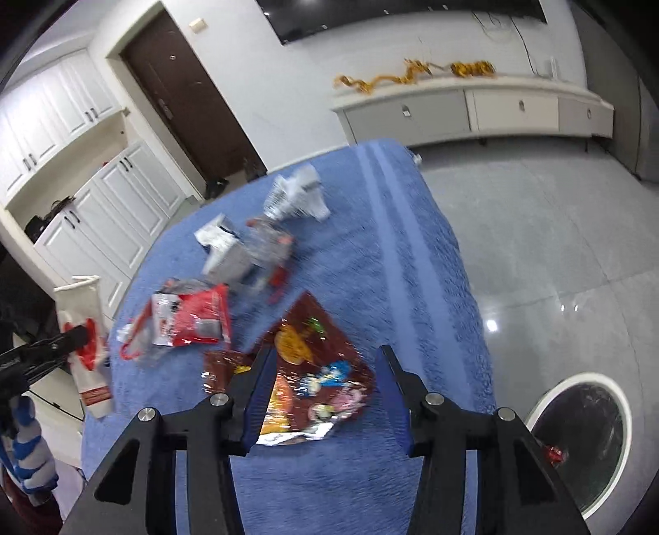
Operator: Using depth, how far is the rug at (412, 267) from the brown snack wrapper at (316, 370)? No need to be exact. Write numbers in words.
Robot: eleven centimetres
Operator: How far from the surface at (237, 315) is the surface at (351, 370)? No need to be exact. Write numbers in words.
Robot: fourteen centimetres
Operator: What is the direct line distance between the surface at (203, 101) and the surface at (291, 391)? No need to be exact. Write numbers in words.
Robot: two hundred forty-four centimetres
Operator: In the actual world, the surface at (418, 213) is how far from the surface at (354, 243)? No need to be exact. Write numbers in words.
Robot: seven centimetres
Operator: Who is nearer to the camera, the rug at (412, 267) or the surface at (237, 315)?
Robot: the rug at (412, 267)
